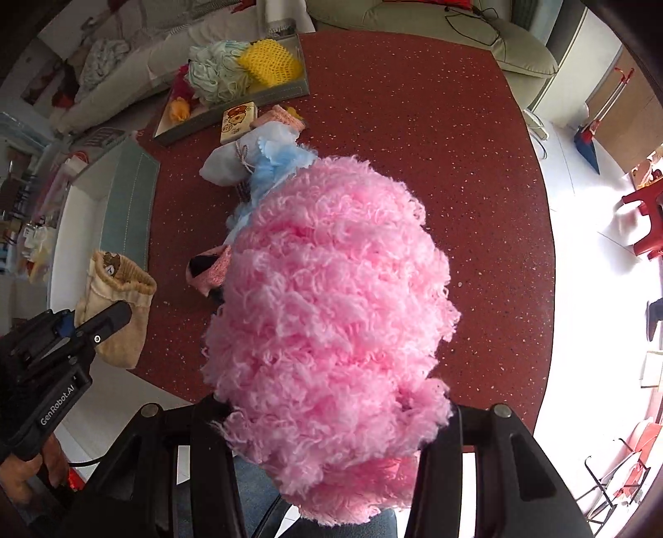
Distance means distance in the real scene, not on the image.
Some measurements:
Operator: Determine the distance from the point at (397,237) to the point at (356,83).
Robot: 42.3 centimetres
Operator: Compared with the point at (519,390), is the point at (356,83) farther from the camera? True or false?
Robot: true
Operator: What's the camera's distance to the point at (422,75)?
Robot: 32.8 centimetres
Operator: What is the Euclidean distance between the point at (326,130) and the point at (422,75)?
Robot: 23.6 centimetres
